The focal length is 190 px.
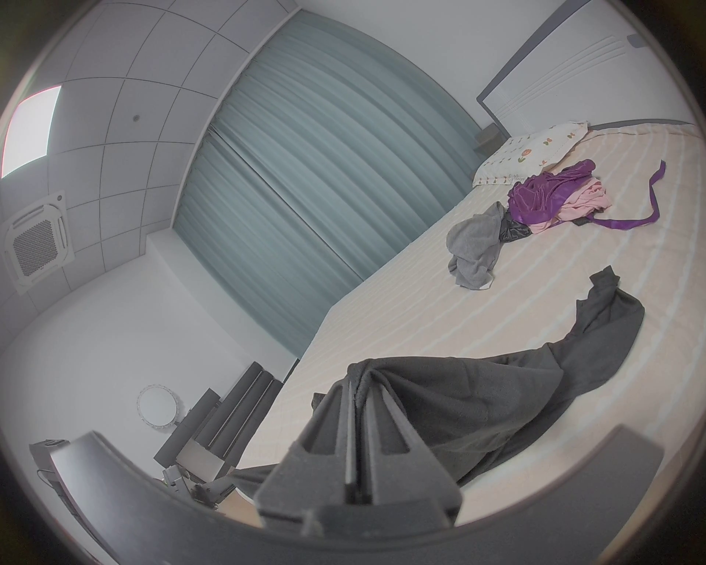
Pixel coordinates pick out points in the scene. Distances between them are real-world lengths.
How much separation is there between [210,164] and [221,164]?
20.7 centimetres

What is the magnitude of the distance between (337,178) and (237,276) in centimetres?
174.1

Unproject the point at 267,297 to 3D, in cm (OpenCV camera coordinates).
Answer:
(-106.0, 17.7, 227.1)

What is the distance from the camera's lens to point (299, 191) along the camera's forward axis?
1.645 meters

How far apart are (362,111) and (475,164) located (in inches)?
40.81

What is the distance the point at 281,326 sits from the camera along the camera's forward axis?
244.0 centimetres

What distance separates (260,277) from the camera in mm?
2170

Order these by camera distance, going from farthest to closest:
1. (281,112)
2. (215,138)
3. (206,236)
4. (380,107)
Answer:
(206,236), (215,138), (281,112), (380,107)

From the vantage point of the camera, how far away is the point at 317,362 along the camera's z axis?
0.910 metres

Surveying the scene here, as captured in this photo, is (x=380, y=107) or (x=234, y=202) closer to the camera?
(x=380, y=107)

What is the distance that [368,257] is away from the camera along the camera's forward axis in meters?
1.776

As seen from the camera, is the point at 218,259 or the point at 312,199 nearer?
the point at 312,199

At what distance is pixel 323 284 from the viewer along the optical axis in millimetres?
2005

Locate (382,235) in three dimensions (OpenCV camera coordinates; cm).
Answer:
(26.7, -42.1, 166.3)

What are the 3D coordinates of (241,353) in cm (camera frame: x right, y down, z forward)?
(-147.7, 93.7, 222.2)

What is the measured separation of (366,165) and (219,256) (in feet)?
6.924

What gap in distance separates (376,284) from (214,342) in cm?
241.4

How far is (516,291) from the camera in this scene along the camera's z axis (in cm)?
32.6

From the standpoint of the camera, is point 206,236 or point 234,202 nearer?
point 234,202

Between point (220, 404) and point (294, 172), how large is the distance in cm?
253.7

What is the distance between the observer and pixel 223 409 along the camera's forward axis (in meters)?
1.582

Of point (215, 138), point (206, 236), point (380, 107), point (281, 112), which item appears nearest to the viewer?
point (380, 107)

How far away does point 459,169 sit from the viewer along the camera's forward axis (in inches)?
51.24
